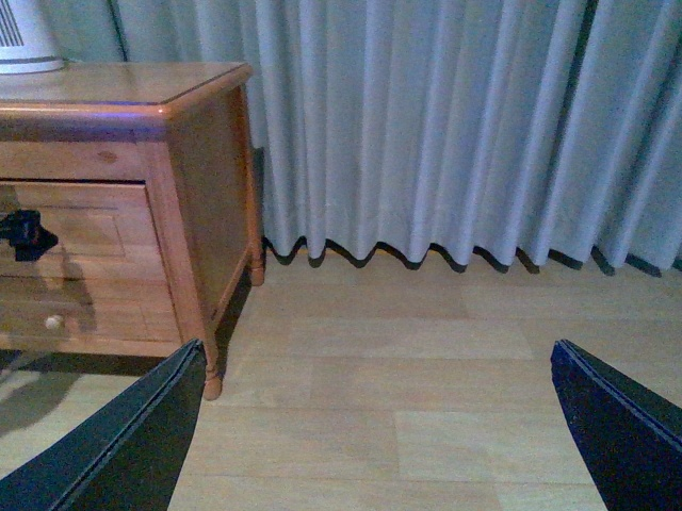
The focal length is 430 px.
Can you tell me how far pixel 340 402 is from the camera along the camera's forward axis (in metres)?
0.746

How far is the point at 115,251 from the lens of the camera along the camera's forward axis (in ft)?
1.800

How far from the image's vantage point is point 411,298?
39.71 inches

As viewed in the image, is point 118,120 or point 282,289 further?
point 282,289

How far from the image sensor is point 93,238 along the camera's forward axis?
54.1 cm

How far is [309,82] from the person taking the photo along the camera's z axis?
878mm

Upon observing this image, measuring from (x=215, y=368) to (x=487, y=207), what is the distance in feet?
2.485

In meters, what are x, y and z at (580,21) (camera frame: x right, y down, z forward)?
(0.463, -0.463, 0.813)

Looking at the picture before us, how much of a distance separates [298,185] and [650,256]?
0.911 metres

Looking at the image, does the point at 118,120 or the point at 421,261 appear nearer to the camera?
the point at 118,120

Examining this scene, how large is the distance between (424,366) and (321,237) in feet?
1.423

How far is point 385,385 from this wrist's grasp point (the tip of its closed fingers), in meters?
0.717

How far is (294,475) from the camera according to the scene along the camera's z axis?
636 millimetres

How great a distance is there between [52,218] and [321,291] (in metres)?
0.606

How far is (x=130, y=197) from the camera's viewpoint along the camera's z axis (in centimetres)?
51.0

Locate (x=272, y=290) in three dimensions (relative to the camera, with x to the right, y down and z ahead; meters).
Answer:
(-0.167, 0.071, 1.026)

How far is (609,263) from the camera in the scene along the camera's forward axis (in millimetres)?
1095

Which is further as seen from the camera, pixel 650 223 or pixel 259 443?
pixel 650 223

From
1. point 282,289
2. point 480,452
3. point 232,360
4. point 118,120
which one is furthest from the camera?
point 282,289

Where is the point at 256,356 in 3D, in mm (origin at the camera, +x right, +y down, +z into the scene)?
(-168, 189, 837)

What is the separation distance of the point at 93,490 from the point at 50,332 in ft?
2.284

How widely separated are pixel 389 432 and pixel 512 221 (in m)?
0.630

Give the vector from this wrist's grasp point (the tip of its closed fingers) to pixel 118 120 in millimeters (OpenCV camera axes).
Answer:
(-253, -177, 364)

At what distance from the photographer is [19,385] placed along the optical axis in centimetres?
73.7

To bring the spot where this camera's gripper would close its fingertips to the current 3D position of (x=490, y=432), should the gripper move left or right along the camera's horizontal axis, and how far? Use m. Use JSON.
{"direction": "right", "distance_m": 0.238}

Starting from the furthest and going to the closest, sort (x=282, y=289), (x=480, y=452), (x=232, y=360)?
(x=282, y=289) > (x=232, y=360) > (x=480, y=452)

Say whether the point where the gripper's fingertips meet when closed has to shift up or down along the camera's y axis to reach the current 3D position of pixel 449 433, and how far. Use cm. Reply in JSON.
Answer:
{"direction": "down", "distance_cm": 26.3}
